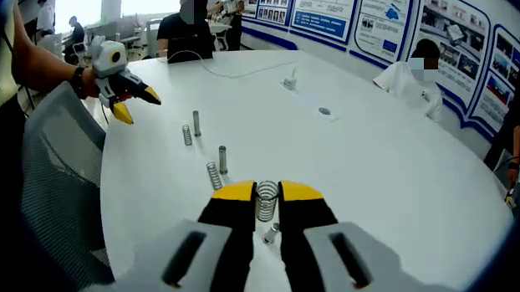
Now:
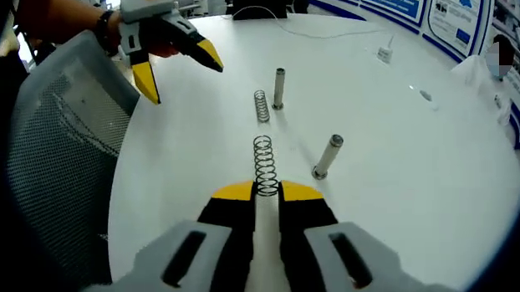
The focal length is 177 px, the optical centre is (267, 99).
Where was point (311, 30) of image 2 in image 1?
[230, 69]
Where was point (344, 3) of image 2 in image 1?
[274, 30]
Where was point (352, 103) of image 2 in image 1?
[250, 127]
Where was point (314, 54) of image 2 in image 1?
[228, 92]
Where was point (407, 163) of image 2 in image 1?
[292, 163]
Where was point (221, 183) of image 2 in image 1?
[167, 181]
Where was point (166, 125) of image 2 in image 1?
[129, 152]
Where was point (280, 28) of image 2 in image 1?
[204, 68]
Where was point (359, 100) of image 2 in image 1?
[256, 124]
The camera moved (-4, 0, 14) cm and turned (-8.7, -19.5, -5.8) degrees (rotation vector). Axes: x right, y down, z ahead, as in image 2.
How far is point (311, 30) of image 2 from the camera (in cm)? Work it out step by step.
Same point in image 1: (230, 69)
Lens distortion: too large to triangulate
Depth by eye ≈ 56.1 cm
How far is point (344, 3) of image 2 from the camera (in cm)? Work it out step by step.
Same point in image 1: (274, 30)
Lens distortion: too large to triangulate
Depth by eye ≈ 269.1 cm
